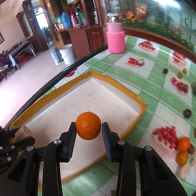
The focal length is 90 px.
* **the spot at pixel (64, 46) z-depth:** 166.3 cm
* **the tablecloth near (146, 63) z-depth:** 31.7 cm
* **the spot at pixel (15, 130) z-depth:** 12.2 cm
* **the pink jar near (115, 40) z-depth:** 32.0 cm
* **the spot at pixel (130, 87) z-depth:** 24.8 cm
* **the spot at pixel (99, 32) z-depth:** 112.1 cm
